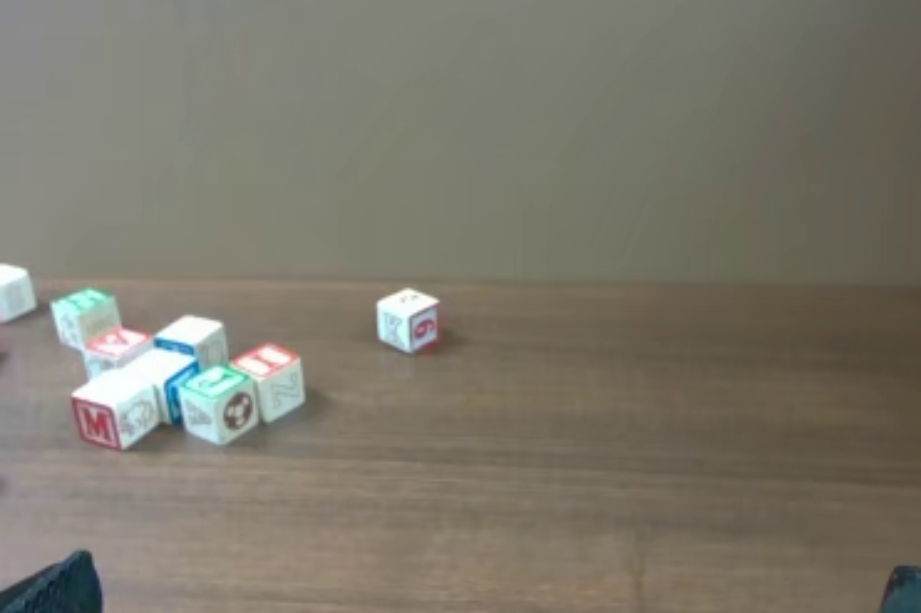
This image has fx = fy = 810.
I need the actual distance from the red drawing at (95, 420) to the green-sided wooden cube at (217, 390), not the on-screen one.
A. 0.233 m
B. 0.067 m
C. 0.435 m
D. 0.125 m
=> B
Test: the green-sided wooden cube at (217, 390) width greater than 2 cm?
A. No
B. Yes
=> B
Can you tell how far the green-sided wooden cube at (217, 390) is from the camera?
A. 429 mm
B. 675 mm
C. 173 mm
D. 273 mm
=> A
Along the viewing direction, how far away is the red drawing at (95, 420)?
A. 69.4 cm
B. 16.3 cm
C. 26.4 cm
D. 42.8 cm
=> D
